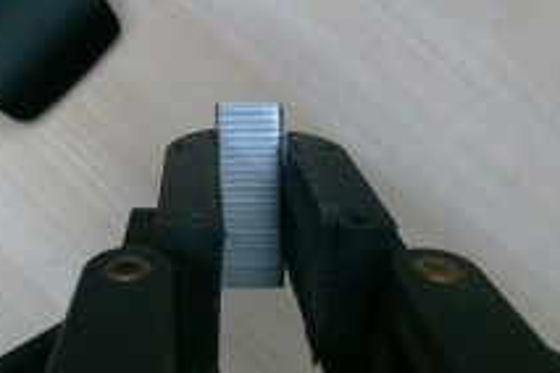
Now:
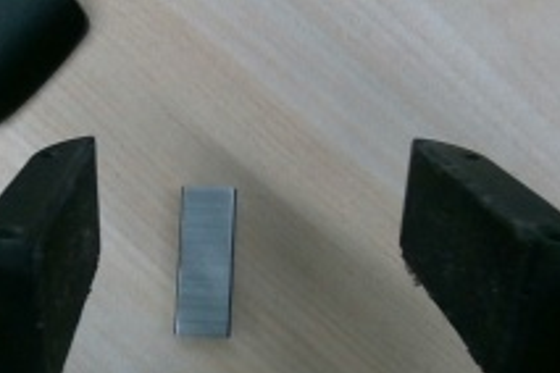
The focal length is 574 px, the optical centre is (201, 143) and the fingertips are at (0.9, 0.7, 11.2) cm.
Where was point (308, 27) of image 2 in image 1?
[326, 36]
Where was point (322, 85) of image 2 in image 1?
[338, 89]
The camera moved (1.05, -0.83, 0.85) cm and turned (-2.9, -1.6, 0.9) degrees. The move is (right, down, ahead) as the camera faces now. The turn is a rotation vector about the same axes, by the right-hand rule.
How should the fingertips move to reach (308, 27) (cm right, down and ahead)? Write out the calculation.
Match in image 1: (326, 36)
Lens distortion: small
Corrected for the turn = (326, 36) rotated by (2.9, 1.6, -0.9) degrees = (342, 3)
Shift in x = 342 − 308 = 34 px
Pixels from centre = 342 − 201 = 141 px
Depth = (focal length × move right − pixels from centre × move ahead) / shift = (574 × 1.05 − 141 × 0.85) / 34 = (602.7 − 119.85) / 34 = 482.85 / 34 = 14.2 cm
Right of the camera = (x − centre x) × depth / focal length = (308 − 201) × 14.2 / 574 = 2.6 cm
Down from the camera = (y − centre y) × depth / focal length = (27 − 143) × 14.2 / 574 = -2.9 cm
From the fingertips = (right, down, depth) − fingertips = (2.6, -2.9, 14.2) − (0.9, 0.7, 11.2) = (1.7, -3.6, 3.0) cm
Between the fingers? no
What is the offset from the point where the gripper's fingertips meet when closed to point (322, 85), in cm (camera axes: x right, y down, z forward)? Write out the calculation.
Match in image 1: (338, 89)
Lens distortion: small
Corrected for the turn = (338, 89) rotated by (2.9, 1.6, -0.9) degrees = (355, 57)
Shift in x = 355 − 322 = 33 px
Pixels from centre = 355 − 201 = 154 px
Depth = (focal length × move right − pixels from centre × move ahead) / shift = (574 × 1.05 − 154 × 0.85) / 33 = (602.7 − 130.9) / 33 = 471.8 / 33 = 14.3 cm
Right of the camera = (x − centre x) × depth / focal length = (322 − 201) × 14.3 / 574 = 3.0 cm
Down from the camera = (y − centre y) × depth / focal length = (85 − 143) × 14.3 / 574 = -1.4 cm
From the fingertips = (right, down, depth) − fingertips = (3.0, -1.4, 14.3) − (0.9, 0.7, 11.2) = (2.1, -2.1, 3.1) cm
Between the fingers? no
